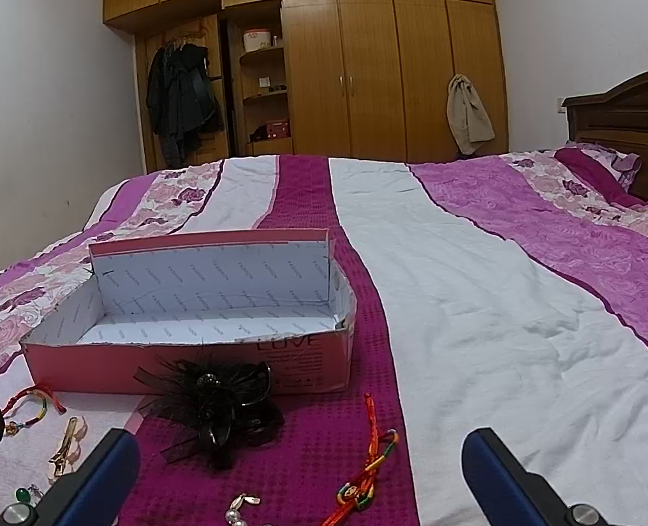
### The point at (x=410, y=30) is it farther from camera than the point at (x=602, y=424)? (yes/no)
Yes

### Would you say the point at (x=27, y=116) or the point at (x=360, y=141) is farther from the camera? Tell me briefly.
It would be the point at (x=360, y=141).

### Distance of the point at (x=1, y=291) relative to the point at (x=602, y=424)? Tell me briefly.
I'd say 2.8 feet.

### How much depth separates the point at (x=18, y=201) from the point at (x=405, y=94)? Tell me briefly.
3.0 feet farther.

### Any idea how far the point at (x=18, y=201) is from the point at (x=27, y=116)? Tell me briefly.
They're about 1.7 feet apart.

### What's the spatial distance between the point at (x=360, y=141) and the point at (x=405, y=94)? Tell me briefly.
~1.6 feet

